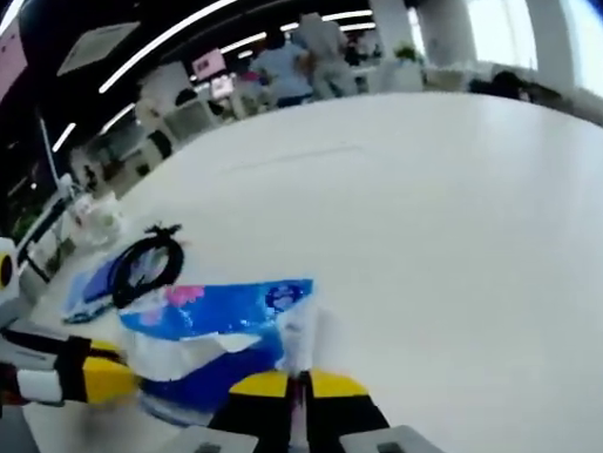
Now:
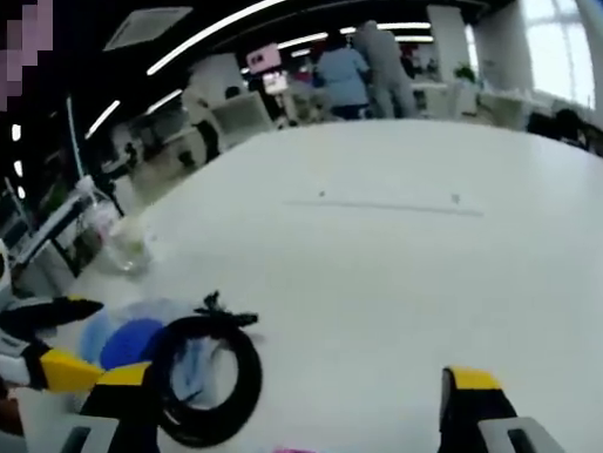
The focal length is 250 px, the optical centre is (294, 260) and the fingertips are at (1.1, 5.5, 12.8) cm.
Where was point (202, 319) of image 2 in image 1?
[150, 239]
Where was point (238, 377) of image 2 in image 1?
[168, 262]
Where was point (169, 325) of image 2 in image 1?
[127, 251]
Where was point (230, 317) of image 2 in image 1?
[165, 231]
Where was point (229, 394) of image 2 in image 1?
[162, 273]
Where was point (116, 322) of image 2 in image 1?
[91, 273]
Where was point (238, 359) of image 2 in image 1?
[170, 253]
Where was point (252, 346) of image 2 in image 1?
[179, 246]
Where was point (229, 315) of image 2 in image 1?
[166, 230]
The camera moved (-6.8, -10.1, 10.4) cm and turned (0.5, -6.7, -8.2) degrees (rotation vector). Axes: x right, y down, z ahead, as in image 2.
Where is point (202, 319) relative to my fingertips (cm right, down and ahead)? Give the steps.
In image 1: (150, 239)
Lens distortion: too large to triangulate
Depth by eye ≈ 20.2 cm
Right of the camera ≈ -8.0 cm
Down from the camera ≈ 5.2 cm
Offset = (right, down, depth) − fingertips = (-8.0, 5.2, 20.2) − (1.1, 5.5, 12.8) = (-9.1, -0.3, 7.4) cm
Would the fingertips close on that exact spot? no
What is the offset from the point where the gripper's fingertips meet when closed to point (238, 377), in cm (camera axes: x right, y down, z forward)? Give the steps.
In image 1: (168, 262)
Lens distortion: too large to triangulate
Depth by eye ≈ 17.0 cm
Right of the camera ≈ -4.2 cm
Down from the camera ≈ 8.8 cm
Offset = (right, down, depth) − fingertips = (-4.2, 8.8, 17.0) − (1.1, 5.5, 12.8) = (-5.3, 3.3, 4.2) cm
Would the fingertips close on that exact spot? no
